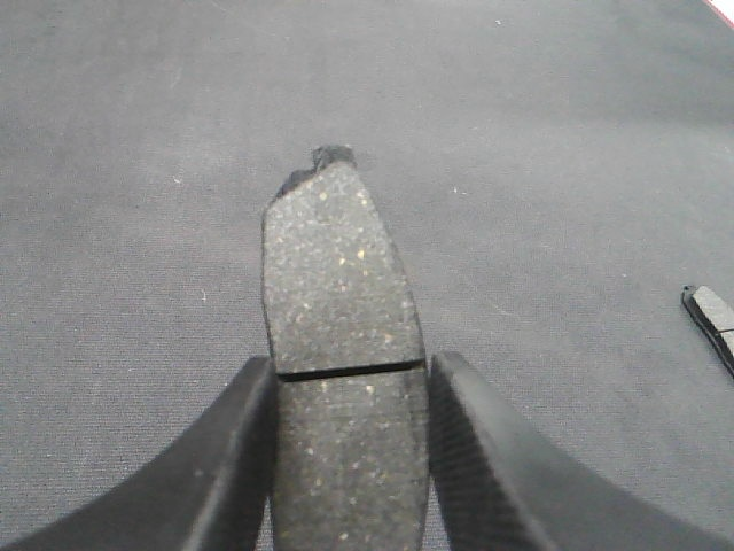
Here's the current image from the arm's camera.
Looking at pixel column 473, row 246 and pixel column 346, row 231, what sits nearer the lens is pixel column 346, row 231.
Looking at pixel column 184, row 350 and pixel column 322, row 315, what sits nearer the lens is pixel column 322, row 315.
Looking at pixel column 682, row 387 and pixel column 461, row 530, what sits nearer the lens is pixel column 461, row 530.
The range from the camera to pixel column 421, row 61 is 758 millimeters.
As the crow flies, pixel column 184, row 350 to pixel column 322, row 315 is 322 millimeters.
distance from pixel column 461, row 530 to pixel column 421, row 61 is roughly 734 millimeters
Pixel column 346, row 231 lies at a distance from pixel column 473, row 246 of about 420 millimeters.
